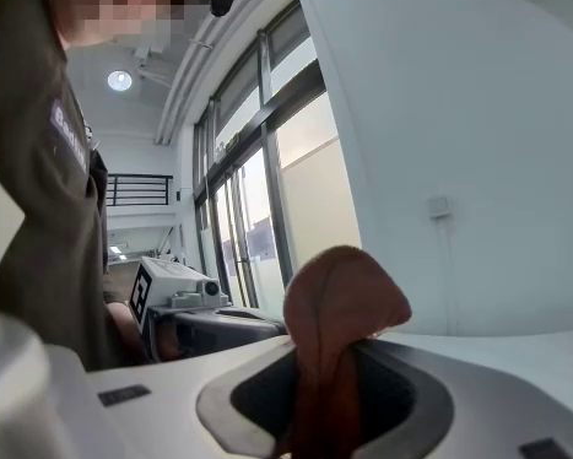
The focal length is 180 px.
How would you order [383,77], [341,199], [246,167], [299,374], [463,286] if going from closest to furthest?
[299,374] < [463,286] < [383,77] < [341,199] < [246,167]

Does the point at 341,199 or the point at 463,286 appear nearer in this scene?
the point at 463,286

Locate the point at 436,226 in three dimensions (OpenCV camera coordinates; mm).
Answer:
(576, -22, 574)

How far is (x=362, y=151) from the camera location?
2.678 feet

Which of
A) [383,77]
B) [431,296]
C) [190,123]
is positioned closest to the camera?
[431,296]

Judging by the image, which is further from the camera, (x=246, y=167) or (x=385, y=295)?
(x=246, y=167)

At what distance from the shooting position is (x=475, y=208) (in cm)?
46.0

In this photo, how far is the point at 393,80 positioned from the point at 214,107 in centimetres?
380.6

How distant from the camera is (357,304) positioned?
3.54 inches

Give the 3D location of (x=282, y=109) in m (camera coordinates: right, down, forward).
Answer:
(-0.071, -1.186, 1.701)

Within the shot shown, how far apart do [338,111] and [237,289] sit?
7.673ft

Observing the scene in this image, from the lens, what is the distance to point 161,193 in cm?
435.7

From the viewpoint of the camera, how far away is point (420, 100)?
588 millimetres

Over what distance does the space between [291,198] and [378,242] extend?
42.49 inches

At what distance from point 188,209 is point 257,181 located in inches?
93.22

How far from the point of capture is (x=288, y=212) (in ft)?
5.69

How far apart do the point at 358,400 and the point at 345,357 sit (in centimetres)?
3.2

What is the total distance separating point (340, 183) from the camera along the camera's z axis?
4.247 feet

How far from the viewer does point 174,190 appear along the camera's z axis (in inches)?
166.18

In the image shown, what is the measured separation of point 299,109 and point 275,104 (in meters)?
0.26

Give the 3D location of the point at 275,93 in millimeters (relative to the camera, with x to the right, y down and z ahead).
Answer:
(-160, -1401, 1727)

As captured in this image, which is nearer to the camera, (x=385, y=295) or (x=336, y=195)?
(x=385, y=295)

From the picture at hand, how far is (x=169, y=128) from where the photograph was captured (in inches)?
169.46
